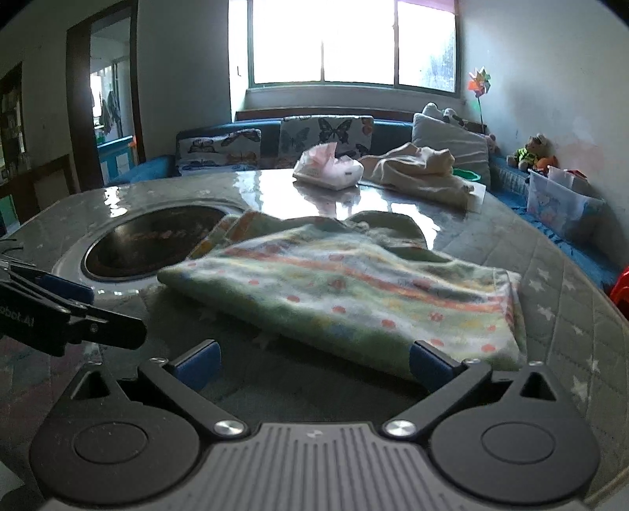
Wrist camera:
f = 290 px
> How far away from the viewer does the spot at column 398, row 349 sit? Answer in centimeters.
16.9 cm
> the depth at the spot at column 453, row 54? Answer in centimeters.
202.0 cm
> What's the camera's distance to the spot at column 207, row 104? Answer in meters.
1.773 m
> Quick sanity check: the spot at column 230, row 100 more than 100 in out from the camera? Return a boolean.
false
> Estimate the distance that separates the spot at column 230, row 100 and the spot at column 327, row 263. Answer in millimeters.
2064 mm
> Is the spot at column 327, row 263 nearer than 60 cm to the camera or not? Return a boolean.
true
